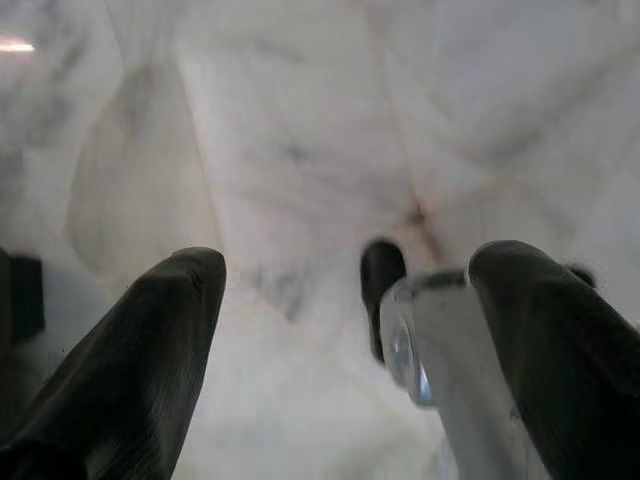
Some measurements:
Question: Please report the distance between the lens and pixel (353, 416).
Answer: It's roughly 24.6 inches from the lens.

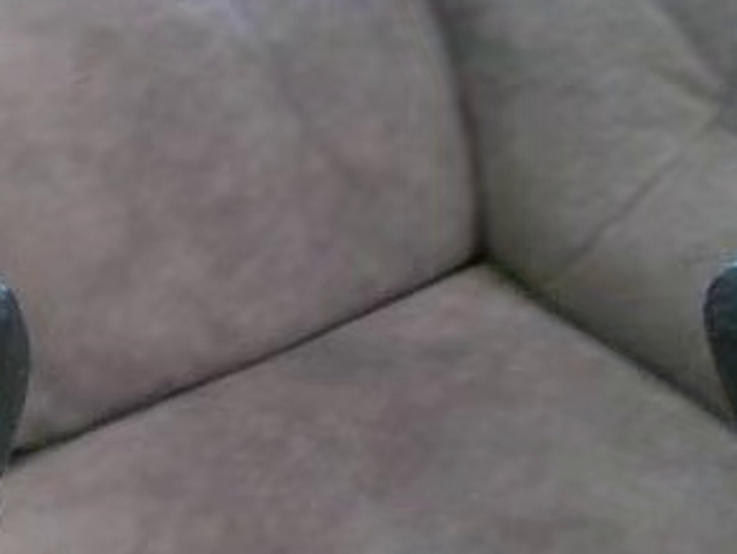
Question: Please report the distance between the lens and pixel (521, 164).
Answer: It's roughly 24.0 inches from the lens.

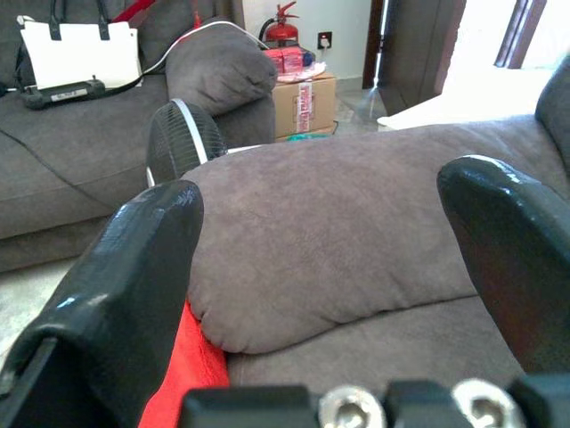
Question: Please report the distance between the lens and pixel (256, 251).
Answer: It's roughly 16.7 inches from the lens.

